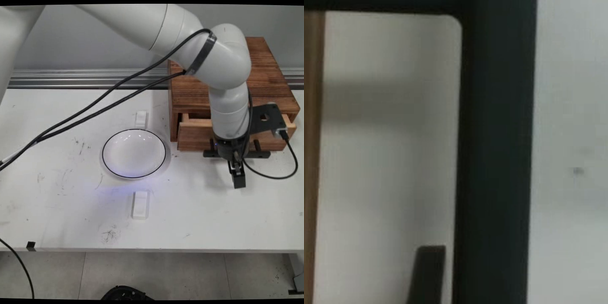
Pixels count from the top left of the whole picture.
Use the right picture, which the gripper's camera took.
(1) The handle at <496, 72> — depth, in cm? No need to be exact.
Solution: 13
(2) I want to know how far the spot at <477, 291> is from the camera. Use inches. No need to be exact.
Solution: 5
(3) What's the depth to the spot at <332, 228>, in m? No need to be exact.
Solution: 0.24
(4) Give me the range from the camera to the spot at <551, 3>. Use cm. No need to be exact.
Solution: 24
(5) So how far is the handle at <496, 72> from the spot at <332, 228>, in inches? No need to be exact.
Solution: 5
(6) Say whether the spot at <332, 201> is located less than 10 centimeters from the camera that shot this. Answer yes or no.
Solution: No.
